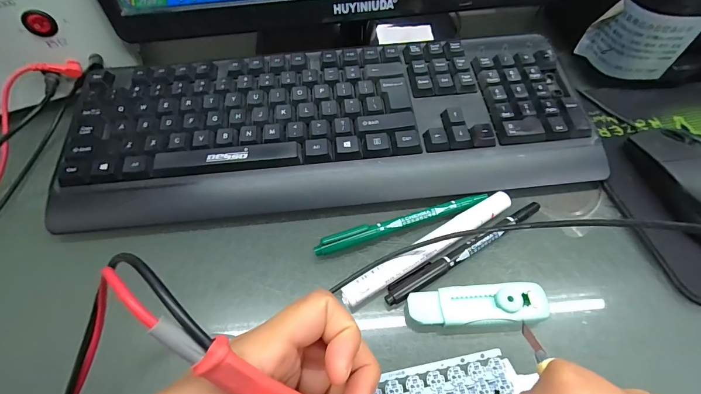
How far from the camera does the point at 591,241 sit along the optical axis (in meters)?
0.249

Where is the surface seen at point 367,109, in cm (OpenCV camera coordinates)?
(1.4, -7.4, 28.2)

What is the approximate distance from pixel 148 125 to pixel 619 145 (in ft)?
1.317

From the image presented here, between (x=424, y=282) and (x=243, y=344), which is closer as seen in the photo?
(x=243, y=344)

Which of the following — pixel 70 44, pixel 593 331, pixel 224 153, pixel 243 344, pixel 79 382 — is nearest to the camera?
pixel 243 344

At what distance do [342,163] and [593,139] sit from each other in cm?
20.9

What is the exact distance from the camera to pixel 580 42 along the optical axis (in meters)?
0.336

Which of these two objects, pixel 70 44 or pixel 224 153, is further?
pixel 70 44

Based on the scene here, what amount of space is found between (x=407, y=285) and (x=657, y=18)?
0.303m

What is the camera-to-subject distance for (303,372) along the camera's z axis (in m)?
0.172

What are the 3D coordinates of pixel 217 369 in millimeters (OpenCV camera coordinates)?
(-45, 59, 115)

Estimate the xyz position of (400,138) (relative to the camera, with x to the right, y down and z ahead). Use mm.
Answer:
(40, -47, 269)

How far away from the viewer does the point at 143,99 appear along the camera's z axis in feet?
0.947

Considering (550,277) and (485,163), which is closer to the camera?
(550,277)

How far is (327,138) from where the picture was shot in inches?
10.65

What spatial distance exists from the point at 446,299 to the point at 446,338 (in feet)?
0.086

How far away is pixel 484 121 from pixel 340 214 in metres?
0.142

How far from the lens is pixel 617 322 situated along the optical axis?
218 mm

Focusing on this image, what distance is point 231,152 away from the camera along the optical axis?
0.265 m

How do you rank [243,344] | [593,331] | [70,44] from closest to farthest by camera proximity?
[243,344], [593,331], [70,44]

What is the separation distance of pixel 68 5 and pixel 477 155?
14.37 inches

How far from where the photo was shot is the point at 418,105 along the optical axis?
11.45 inches

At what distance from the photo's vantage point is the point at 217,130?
0.275 metres
